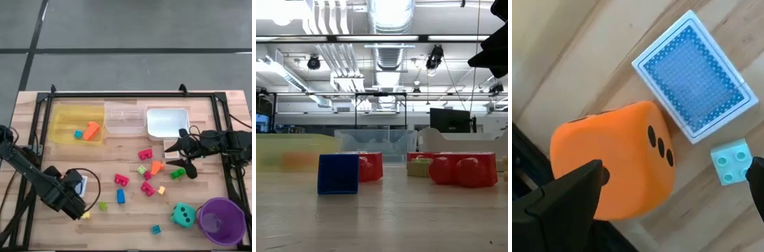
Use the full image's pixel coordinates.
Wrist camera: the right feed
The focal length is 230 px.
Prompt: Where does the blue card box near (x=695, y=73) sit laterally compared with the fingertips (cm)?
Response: Maybe 2.4 cm to the right.

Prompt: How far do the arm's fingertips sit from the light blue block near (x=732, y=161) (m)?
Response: 0.103 m in a straight line.

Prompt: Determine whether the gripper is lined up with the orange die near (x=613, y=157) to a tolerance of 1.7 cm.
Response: No.

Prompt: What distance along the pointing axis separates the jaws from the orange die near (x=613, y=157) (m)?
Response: Roughly 0.043 m.

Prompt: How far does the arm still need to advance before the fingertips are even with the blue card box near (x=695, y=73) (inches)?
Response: About 3.8 in.

